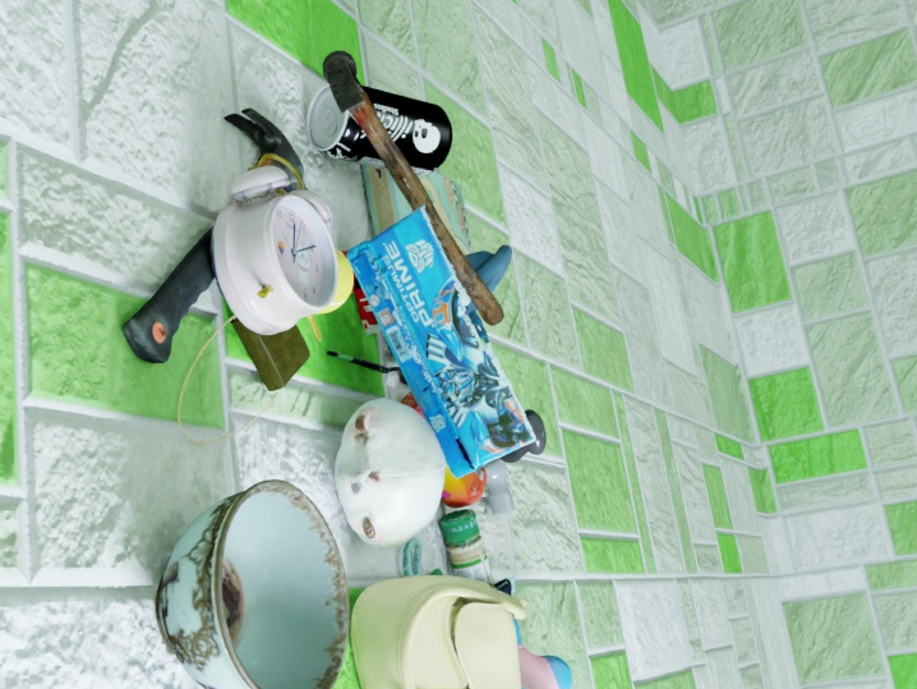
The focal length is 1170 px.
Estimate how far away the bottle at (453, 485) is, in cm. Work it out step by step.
Edge pixels: (409, 392), (456, 508)
Real size across the view ~ 13.5 cm
Apparent size = sqrt((456 - 409)**2 + (508 - 392)**2) = 125 px
Depth = focal length * real size / apparent size = 1170 * 13.5 / 125 = 126.4 cm
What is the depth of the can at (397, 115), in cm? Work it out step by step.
Edge pixels: (306, 118), (453, 135)
Real size across the view ~ 15.7 cm
Apparent size = sqrt((453 - 306)**2 + (135 - 118)**2) = 148 px
Depth = focal length * real size / apparent size = 1170 * 15.7 / 148 = 124.1 cm
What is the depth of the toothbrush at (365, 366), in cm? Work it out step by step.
Edge pixels: (326, 351), (405, 380)
Real size across the view ~ 8.8 cm
Apparent size = sqrt((405 - 326)**2 + (380 - 351)**2) = 84 px
Depth = focal length * real size / apparent size = 1170 * 8.8 / 84 = 122.6 cm
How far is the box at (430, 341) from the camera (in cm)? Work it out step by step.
Edge pixels: (384, 232), (501, 460)
Real size across the view ~ 24.7 cm
Apparent size = sqrt((501 - 384)**2 + (460 - 232)**2) = 256 px
Depth = focal length * real size / apparent size = 1170 * 24.7 / 256 = 112.9 cm
